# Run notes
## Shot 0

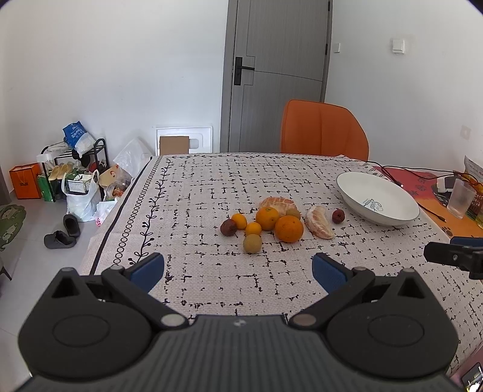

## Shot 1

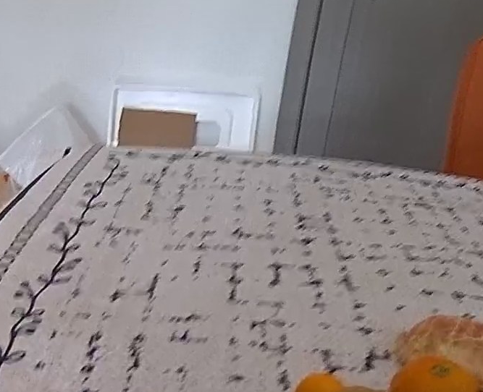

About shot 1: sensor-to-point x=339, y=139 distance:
170.7 cm
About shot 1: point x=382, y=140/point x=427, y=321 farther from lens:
point x=382, y=140
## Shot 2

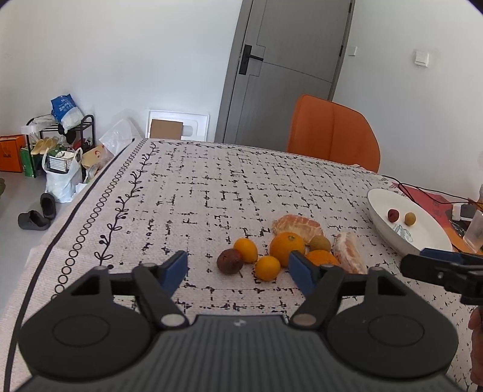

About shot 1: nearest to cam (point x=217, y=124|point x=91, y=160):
point x=91, y=160
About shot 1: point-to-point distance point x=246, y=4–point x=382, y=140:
61.3 cm
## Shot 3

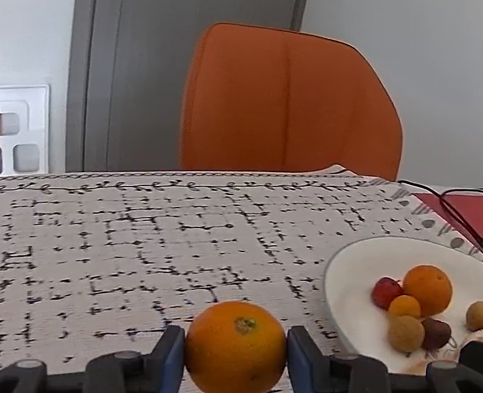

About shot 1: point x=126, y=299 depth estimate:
27.1 cm
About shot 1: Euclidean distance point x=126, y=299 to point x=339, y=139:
150.1 cm
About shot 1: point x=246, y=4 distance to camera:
157.5 cm
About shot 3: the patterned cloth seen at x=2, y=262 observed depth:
30.0 cm
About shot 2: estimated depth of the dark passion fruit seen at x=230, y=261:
20.1 cm
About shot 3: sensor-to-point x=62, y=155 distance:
158.0 cm
